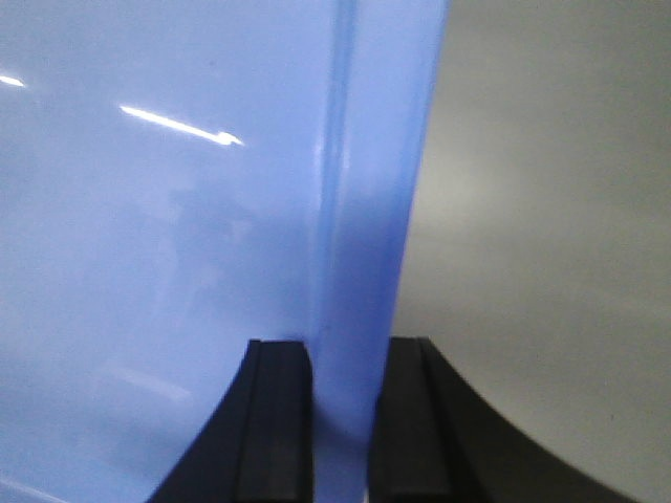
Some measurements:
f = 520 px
Operator: Estimate how far from the lens the point at <366, 254> is.
a. 8in b. 2in c. 4in d. 1in
Robot: c.
Operator: i need the depth for the point at <164, 112>
a. 3in b. 5in c. 2in
Robot: b.
Operator: camera to the point at <193, 476> distance pls
a. 3in b. 7in c. 4in d. 12in
Robot: a.
Operator: I'd like the distance from the camera to the point at <102, 34>.
a. 8in b. 5in c. 12in d. 19in
Robot: b.
Operator: quick check: the point at <382, 347> or the point at <260, 135> closer to cam?
a. the point at <382, 347> b. the point at <260, 135>
Robot: a.
Operator: 2in: is the point at <352, 162> farther than that from the camera?
a. No b. Yes
Robot: b.
Operator: What distance separates the point at <260, 135> from the point at <366, 254>?
a. 4in b. 1in c. 2in d. 9in
Robot: c.
